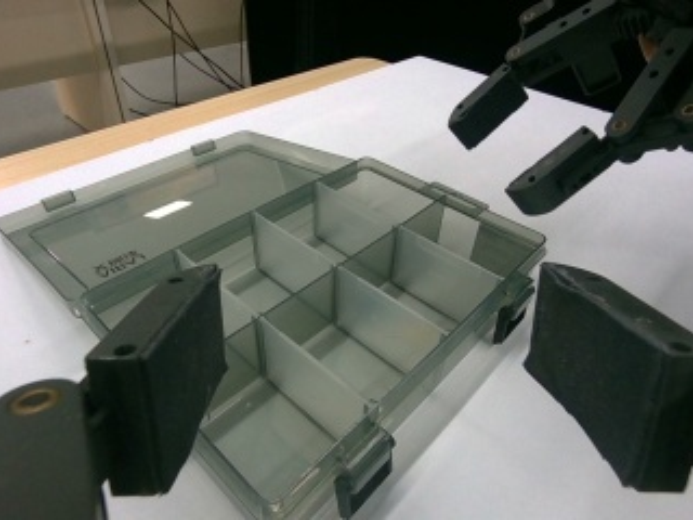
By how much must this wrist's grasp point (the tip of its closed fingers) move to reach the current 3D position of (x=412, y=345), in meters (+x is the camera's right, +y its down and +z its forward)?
(0.022, 0.032, 0.103)

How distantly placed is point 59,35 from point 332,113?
120.7 cm

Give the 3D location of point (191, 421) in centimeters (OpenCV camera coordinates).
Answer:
(-2.7, 2.8, 8.2)

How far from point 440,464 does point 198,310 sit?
151mm

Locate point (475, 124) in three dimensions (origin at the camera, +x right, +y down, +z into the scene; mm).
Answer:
(68, -72, 249)

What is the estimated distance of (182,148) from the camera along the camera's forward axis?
0.406 meters

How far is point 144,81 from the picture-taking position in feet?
6.043

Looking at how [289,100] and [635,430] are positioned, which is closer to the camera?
[635,430]

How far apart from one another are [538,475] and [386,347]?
84mm

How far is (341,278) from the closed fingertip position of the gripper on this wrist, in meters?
0.116

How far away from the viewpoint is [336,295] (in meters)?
0.239

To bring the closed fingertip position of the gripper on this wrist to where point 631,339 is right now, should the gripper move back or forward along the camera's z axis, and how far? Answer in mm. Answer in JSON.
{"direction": "back", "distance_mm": 41}

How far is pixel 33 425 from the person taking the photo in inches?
2.32

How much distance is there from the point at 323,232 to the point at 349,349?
0.092 metres

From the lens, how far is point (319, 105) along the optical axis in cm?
49.8

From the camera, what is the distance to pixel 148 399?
2.66 inches

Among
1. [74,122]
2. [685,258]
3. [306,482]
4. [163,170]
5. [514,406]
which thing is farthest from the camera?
[74,122]

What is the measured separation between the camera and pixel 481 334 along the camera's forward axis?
23.3 centimetres

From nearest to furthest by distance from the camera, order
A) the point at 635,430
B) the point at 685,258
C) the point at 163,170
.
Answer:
the point at 635,430, the point at 685,258, the point at 163,170

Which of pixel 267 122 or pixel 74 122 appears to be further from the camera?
pixel 74 122

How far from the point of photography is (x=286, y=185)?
363 mm

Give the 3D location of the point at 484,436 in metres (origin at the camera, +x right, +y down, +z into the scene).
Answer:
(0.061, 0.078, 0.208)

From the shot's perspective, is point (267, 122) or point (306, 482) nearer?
point (306, 482)

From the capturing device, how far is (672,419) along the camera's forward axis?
69 mm

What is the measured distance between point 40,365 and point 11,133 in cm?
191.9

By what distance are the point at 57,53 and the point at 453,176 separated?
4.498ft

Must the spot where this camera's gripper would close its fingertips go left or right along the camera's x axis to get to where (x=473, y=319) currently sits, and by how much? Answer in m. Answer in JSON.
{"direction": "right", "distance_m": 0.048}
